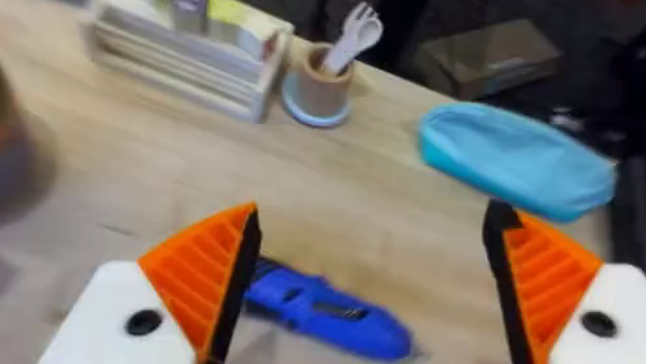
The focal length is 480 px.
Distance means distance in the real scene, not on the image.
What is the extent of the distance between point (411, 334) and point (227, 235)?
321 millimetres

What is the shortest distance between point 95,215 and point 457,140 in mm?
376

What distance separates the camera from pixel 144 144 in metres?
0.486

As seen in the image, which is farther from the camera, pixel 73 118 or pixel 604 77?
pixel 604 77

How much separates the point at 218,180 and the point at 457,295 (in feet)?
0.892

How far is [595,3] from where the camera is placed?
8.872ft

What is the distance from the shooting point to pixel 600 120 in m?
2.078

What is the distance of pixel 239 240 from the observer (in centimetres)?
18.4

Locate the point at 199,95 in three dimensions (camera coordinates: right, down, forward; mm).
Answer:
(-130, -91, 519)

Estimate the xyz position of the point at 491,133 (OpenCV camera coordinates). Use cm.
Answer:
(18.7, -5.4, 51.9)

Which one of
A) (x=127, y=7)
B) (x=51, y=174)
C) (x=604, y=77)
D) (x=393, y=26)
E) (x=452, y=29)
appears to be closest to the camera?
(x=51, y=174)

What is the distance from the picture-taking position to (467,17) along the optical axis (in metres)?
2.273

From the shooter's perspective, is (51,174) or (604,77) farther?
(604,77)

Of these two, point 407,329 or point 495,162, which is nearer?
point 407,329

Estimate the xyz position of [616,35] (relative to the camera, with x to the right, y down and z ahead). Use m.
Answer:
(1.656, -0.828, 2.592)

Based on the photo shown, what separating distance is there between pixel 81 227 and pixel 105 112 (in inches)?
4.87

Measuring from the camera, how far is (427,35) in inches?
83.15

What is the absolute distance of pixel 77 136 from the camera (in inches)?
18.66

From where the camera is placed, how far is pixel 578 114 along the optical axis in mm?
2074

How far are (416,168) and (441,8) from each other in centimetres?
192.8

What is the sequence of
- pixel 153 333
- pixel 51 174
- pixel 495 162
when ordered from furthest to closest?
pixel 495 162 > pixel 51 174 > pixel 153 333

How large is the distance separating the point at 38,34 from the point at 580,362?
57.2cm

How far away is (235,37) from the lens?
1.637 feet
